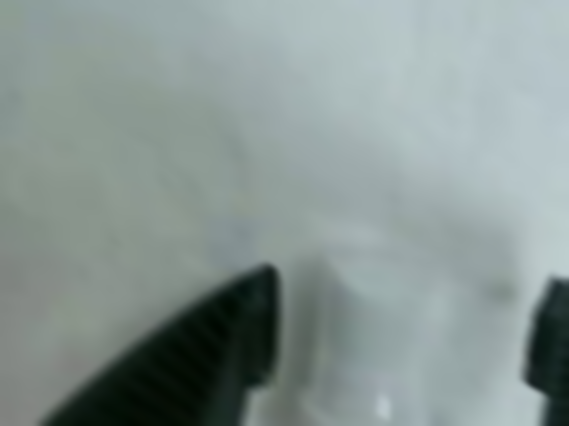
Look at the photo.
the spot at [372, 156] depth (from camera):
14 cm
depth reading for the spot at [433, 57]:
13 cm
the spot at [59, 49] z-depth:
13 cm
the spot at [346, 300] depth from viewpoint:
13 cm
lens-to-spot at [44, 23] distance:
13 cm
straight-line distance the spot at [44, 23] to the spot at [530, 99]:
9 cm
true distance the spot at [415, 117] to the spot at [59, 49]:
7 cm
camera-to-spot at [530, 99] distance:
13 cm
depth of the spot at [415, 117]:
13 cm
